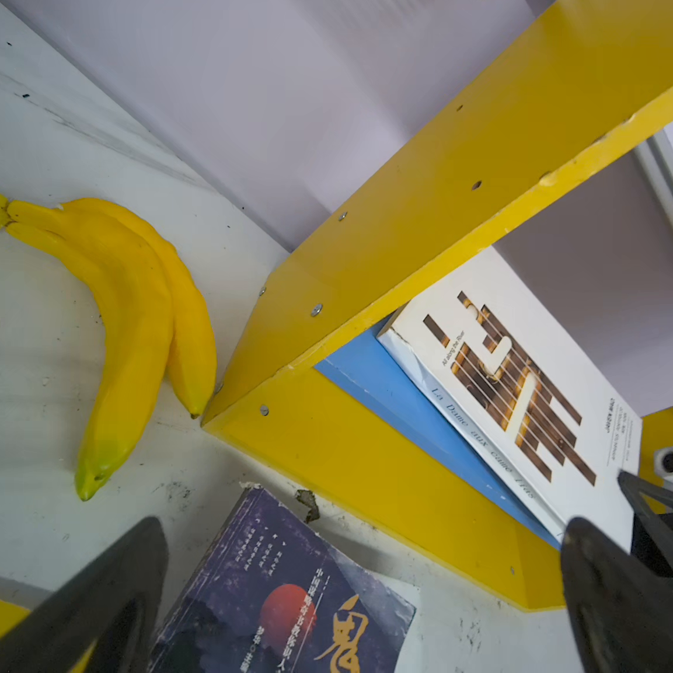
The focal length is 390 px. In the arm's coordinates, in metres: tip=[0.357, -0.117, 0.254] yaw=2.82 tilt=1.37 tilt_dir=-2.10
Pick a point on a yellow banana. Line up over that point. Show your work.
Yellow banana: at (194, 338)
Going straight down, the gripper lands at: (50, 658)
Offset right in the picture ≈ -0.011 m (measured in the arm's xy plane; from this camera angle, the point appears right of the landing spot)
Offset up in the picture ≈ 0.169 m
Picture right, in the arm's axes = (cos(yaw), sin(yaw)) = (cos(2.82), sin(2.82)) = (-0.949, 0.316)
Picture up, in the arm's axes = (-sin(yaw), cos(yaw)) = (-0.316, -0.949)
Move = offset right · picture right + offset up · picture up = -0.011 · (-0.949, 0.316) + 0.169 · (-0.316, -0.949) = (-0.043, -0.164) m
Goal = tip + move = (0.357, -0.117) + (-0.043, -0.164) = (0.314, -0.281) m
Distance to move = √((-0.043)² + (-0.164)²) = 0.170 m
Lined up before moving (within 0.02 m)? 0.170 ≥ 0.02, so no
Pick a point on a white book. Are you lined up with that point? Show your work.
White book: at (478, 343)
Going straight down, the gripper lands at: (50, 658)
Offset right in the picture ≈ 0.160 m
Offset up in the picture ≈ 0.188 m
Picture right, in the arm's axes = (cos(yaw), sin(yaw)) = (cos(2.82), sin(2.82)) = (-0.949, 0.316)
Picture up, in the arm's axes = (-sin(yaw), cos(yaw)) = (-0.316, -0.949)
Move = offset right · picture right + offset up · picture up = 0.160 · (-0.949, 0.316) + 0.188 · (-0.316, -0.949) = (-0.211, -0.128) m
Goal = tip + move = (0.357, -0.117) + (-0.211, -0.128) = (0.146, -0.245) m
Distance to move = √((-0.211)² + (-0.128)²) = 0.247 m
Lined up (within 0.02 m)? 0.247 ≥ 0.02, so no
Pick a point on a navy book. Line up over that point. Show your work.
Navy book: at (279, 606)
Going straight down, the gripper lands at: (50, 658)
Offset right in the picture ≈ 0.101 m
Offset up in the picture ≈ 0.029 m
Picture right, in the arm's axes = (cos(yaw), sin(yaw)) = (cos(2.82), sin(2.82)) = (-0.949, 0.316)
Picture up, in the arm's axes = (-sin(yaw), cos(yaw)) = (-0.316, -0.949)
Move = offset right · picture right + offset up · picture up = 0.101 · (-0.949, 0.316) + 0.029 · (-0.316, -0.949) = (-0.105, 0.004) m
Goal = tip + move = (0.357, -0.117) + (-0.105, 0.004) = (0.252, -0.113) m
Distance to move = √((-0.105)² + 0.004²) = 0.105 m
Lined up before moving (within 0.02 m)? 0.105 ≥ 0.02, so no
